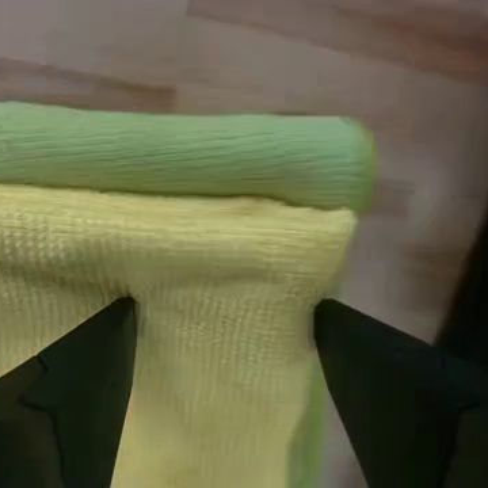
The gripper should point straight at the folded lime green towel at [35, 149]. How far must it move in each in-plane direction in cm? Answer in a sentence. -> Correction is 4.8 cm left and 4.1 cm up.
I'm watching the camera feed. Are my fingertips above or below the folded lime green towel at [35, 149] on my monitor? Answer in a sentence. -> In the frame, the fingertips are below the folded lime green towel at [35, 149].
